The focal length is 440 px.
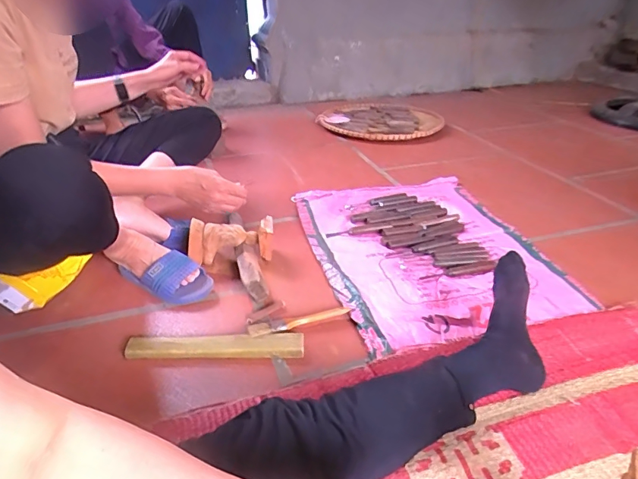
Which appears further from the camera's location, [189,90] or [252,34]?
[252,34]

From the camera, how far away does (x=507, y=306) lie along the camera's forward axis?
66.9cm

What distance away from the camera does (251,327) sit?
749mm

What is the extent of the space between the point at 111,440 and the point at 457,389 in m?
0.425

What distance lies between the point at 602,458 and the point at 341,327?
404 millimetres

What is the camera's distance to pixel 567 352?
69.6cm

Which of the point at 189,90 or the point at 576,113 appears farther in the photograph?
the point at 576,113

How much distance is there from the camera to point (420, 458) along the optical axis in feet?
1.806

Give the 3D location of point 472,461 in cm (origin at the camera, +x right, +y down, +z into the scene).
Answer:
(19.2, 27.8, 54.8)

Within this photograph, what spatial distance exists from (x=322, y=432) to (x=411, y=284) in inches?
16.95

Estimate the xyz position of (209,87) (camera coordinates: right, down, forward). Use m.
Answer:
(-0.344, -0.476, 1.370)

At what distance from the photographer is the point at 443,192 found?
1209 millimetres

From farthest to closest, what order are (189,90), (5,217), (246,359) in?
1. (189,90)
2. (246,359)
3. (5,217)

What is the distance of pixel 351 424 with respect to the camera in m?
0.508

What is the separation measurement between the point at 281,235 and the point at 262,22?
1.208m

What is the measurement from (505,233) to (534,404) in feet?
1.544

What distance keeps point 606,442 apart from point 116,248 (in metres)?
0.846

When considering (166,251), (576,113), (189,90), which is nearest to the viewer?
(166,251)

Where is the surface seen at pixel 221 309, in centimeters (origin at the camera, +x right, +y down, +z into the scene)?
(-18.2, 13.1, 81.6)

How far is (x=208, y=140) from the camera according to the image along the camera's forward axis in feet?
3.751

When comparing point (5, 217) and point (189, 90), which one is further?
point (189, 90)

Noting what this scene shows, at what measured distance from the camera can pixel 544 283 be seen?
85.1 cm

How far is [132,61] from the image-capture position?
4.659 ft
